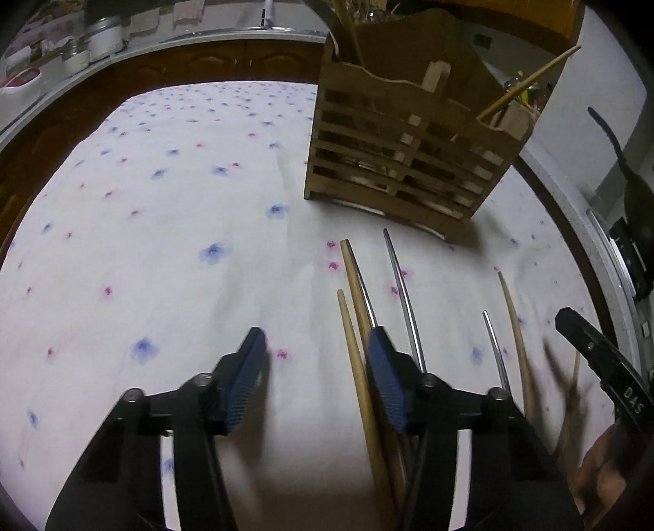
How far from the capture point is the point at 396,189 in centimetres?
17.8

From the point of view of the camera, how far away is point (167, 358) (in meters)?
0.12

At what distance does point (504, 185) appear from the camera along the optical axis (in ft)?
0.99

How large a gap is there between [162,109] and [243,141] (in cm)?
19.2

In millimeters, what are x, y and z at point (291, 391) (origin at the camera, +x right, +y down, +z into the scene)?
(-13, 66, 124)

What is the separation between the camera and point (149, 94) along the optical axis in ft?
1.03

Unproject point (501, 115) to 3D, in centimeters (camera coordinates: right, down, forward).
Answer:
(14.2, -11.7, 12.5)

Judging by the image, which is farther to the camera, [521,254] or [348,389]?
[521,254]

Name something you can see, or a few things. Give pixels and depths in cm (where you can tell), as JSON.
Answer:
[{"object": "black pan", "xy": [637, 204]}, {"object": "slatted wooden utensil holder", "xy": [400, 163], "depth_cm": 15.9}, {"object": "flowered white tablecloth", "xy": [162, 244], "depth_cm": 15.7}]

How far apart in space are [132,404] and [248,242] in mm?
129

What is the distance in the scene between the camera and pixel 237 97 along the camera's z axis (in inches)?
12.38

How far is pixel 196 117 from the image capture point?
0.26 metres

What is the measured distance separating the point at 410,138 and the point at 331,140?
5.4cm

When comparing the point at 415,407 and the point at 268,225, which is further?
the point at 268,225

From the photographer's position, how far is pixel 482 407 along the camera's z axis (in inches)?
2.48

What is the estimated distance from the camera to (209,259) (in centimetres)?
15.8

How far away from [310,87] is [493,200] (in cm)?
35.8

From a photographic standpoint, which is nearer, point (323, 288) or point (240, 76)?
point (323, 288)
